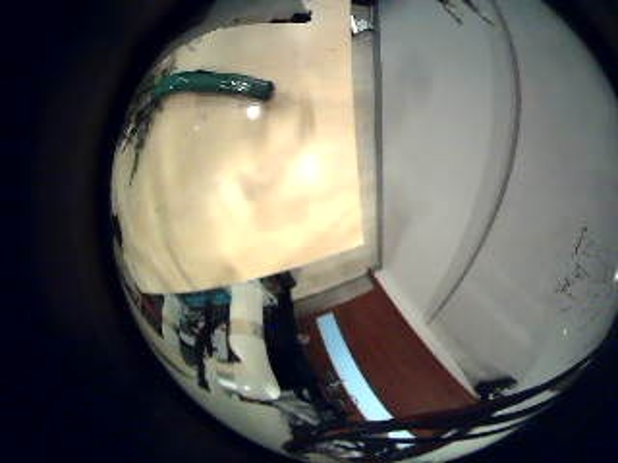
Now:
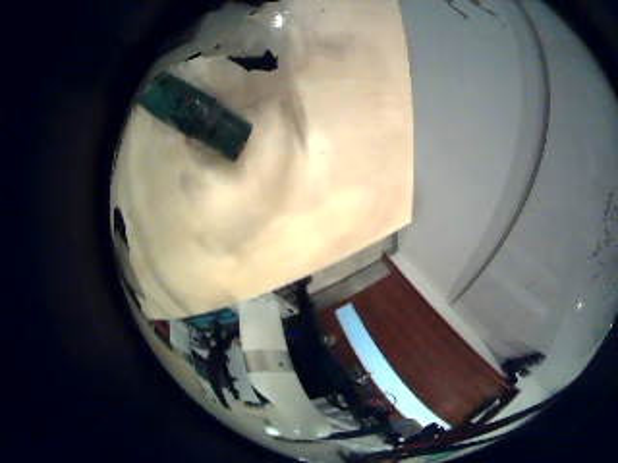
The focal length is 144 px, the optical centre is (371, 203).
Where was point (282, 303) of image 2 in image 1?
[266, 293]
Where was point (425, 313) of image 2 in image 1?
[403, 330]
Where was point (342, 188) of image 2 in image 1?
[309, 216]
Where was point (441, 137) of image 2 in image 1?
[419, 169]
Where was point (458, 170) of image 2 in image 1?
[432, 199]
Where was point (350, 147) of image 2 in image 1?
[314, 193]
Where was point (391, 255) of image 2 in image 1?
[375, 272]
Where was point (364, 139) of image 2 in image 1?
[322, 189]
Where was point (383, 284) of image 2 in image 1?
[365, 299]
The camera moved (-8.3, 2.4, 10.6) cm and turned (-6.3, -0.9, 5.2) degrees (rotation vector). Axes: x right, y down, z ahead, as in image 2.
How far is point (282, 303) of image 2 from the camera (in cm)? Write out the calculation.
In image 1: (266, 293)
Lens distortion: too large to triangulate
Estimated depth: about 26.2 cm
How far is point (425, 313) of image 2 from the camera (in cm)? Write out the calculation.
In image 1: (403, 330)
Lens distortion: too large to triangulate
Estimated depth: about 105.9 cm
